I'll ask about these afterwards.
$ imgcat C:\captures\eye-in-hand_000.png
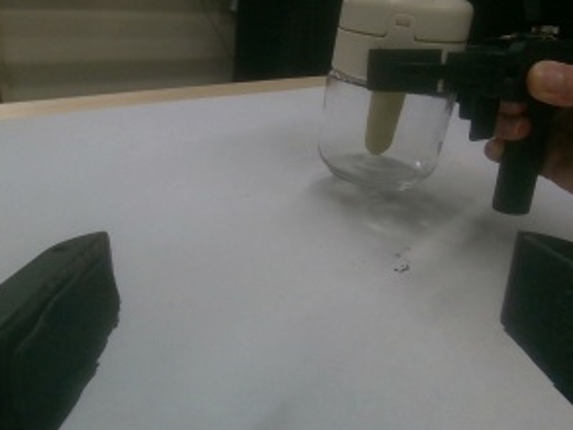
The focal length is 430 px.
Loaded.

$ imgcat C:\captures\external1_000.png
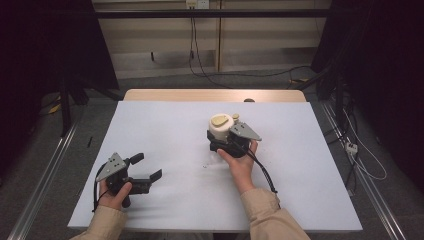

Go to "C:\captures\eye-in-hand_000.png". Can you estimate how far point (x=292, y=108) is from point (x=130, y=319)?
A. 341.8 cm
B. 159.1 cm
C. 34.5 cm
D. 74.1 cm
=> C. 34.5 cm
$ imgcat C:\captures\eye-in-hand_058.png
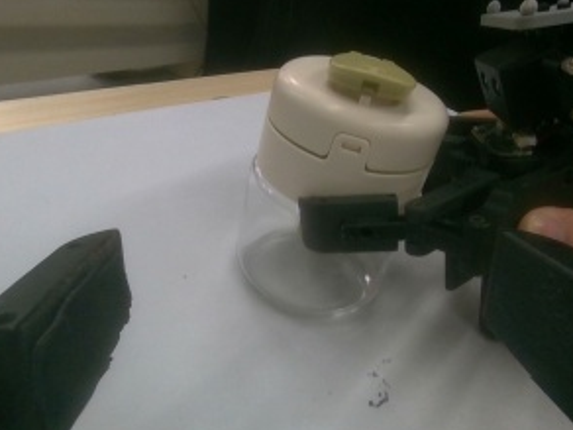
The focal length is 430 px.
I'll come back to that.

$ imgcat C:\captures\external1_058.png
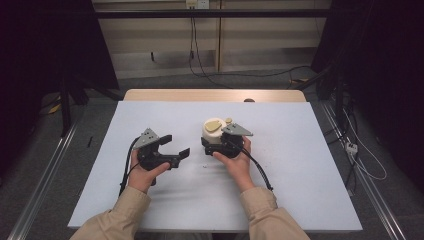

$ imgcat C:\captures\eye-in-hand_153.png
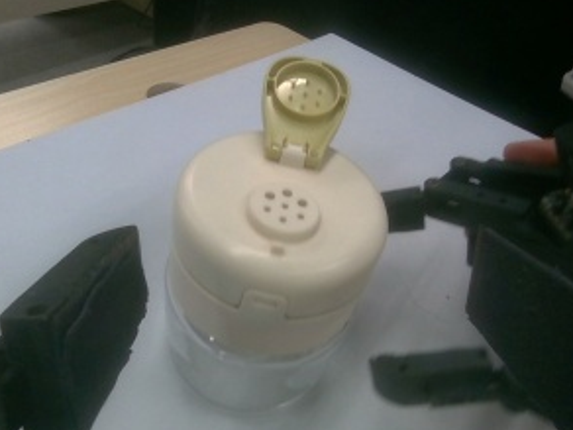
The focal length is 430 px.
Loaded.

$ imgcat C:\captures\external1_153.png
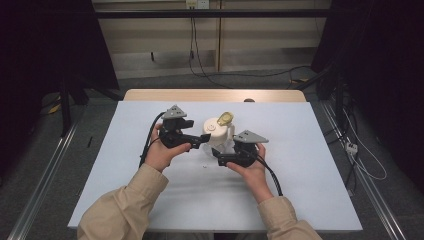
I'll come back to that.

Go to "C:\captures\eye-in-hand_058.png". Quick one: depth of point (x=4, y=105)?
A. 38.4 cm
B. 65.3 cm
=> A. 38.4 cm
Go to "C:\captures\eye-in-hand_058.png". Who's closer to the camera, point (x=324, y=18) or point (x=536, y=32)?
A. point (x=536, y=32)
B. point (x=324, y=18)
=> A. point (x=536, y=32)
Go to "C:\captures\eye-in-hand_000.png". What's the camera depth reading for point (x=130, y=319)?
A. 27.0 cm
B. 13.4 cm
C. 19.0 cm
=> C. 19.0 cm
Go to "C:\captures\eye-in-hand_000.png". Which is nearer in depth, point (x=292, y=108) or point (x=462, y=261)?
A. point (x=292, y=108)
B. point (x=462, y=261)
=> B. point (x=462, y=261)
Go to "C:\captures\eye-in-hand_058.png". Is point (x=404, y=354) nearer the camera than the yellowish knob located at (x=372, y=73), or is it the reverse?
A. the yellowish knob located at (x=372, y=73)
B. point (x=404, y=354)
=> A. the yellowish knob located at (x=372, y=73)
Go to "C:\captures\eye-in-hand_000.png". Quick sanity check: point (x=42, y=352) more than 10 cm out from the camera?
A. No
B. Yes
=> A. No
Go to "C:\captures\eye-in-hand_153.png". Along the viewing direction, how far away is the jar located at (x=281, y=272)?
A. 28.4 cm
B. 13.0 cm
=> B. 13.0 cm
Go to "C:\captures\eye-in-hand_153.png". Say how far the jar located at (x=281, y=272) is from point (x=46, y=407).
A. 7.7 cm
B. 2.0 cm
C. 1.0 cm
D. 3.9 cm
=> A. 7.7 cm
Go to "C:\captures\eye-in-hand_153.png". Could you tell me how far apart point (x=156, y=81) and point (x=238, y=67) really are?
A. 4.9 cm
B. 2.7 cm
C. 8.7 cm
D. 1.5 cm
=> C. 8.7 cm
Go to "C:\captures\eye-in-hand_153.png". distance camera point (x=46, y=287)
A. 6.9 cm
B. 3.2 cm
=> A. 6.9 cm
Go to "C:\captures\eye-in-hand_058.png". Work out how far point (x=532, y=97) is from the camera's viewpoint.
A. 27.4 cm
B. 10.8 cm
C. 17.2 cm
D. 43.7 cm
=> C. 17.2 cm
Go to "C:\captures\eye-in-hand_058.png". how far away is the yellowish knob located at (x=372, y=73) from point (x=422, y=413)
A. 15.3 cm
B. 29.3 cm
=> A. 15.3 cm
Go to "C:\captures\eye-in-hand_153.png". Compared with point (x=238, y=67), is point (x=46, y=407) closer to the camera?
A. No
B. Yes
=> B. Yes
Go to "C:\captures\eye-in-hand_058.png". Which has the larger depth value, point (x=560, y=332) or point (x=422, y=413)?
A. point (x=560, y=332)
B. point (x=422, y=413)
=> B. point (x=422, y=413)
